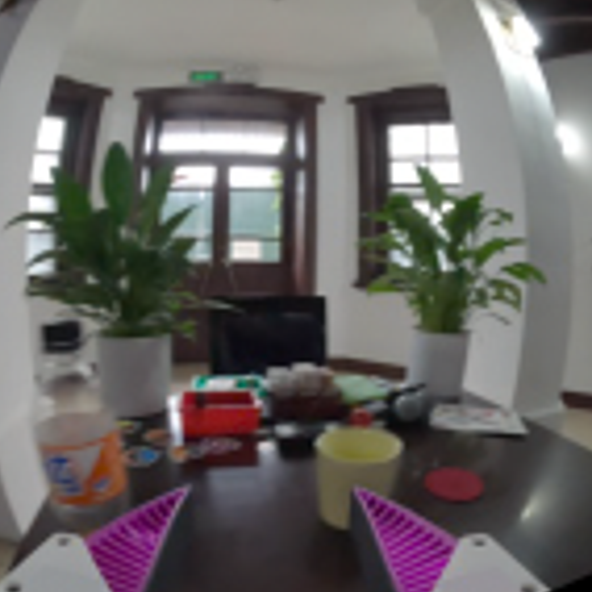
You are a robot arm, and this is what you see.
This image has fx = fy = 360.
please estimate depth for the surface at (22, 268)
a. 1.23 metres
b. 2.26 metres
a.
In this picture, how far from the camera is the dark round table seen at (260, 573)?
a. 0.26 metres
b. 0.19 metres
a.
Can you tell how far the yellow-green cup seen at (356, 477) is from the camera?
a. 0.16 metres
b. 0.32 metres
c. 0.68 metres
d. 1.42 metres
b.
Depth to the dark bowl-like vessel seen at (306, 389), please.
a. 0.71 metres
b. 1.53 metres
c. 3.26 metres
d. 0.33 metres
a.
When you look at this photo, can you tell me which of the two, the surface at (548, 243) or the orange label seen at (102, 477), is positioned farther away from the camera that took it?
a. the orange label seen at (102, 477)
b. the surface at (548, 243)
b.
